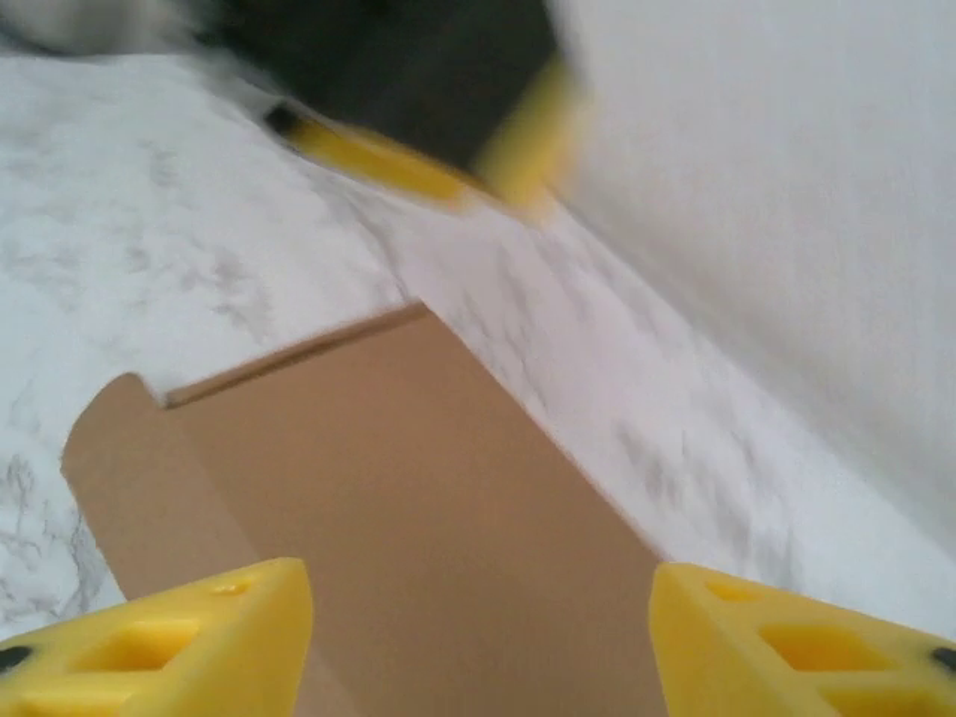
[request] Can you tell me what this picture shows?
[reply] A flat brown piece that looks like cardboard lies on a white and grey marbled surface, with yellow gripper fingers at the bottom and a blurry black and yellow object at the top.
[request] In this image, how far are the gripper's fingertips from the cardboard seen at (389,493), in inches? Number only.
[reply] 7.7
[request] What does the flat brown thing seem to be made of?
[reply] Cardboard, by the look of it.
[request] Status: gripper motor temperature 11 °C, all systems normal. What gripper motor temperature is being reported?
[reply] 11 °C
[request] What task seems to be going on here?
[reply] A gripper with its fingers apart seems to be reaching towards a flat brown object, though the exact task isn't clear.
